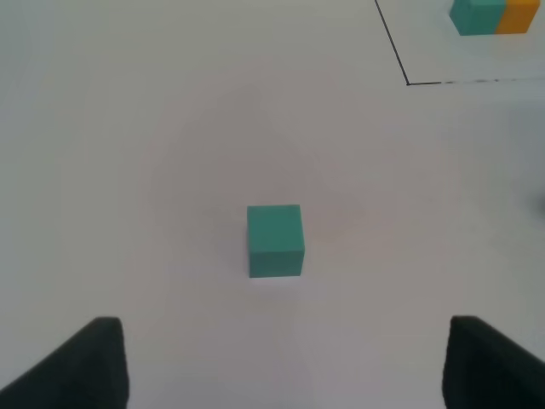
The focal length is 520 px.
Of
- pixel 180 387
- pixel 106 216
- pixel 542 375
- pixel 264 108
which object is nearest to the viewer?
pixel 542 375

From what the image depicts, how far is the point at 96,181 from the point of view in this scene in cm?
40.6

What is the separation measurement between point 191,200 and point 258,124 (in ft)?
0.313

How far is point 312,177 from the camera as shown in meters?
0.410

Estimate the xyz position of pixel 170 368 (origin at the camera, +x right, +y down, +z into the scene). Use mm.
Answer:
(-62, 102, 320)

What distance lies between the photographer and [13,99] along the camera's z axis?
45.7 cm

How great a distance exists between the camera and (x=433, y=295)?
1.154ft

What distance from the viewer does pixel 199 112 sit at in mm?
452

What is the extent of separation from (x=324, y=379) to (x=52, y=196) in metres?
0.241

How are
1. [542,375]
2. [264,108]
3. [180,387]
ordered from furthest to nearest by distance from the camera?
[264,108] → [180,387] → [542,375]

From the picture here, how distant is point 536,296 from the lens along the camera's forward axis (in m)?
0.353

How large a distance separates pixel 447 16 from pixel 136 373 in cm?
45.5

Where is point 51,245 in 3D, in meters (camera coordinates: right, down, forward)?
(-0.156, 0.031, 0.370)

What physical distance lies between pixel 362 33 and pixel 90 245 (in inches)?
13.07

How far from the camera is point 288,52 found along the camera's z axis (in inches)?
19.77

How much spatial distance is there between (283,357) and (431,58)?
0.327m

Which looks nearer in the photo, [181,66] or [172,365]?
[172,365]

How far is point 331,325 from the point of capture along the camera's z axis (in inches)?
13.29

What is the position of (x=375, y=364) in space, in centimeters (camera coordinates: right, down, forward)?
(6.5, 10.1, 32.3)

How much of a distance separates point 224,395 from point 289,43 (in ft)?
1.110

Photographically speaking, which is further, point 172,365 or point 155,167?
point 155,167

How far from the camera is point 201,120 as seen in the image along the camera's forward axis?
0.446 meters

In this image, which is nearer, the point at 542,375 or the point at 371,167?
the point at 542,375
